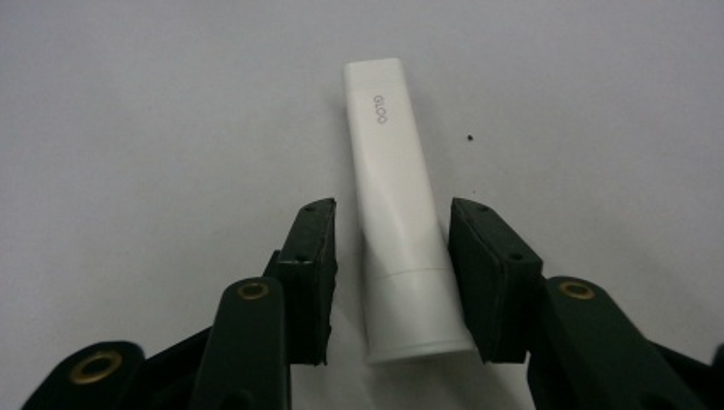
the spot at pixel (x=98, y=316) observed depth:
10.5 centimeters
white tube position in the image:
(x=397, y=222)
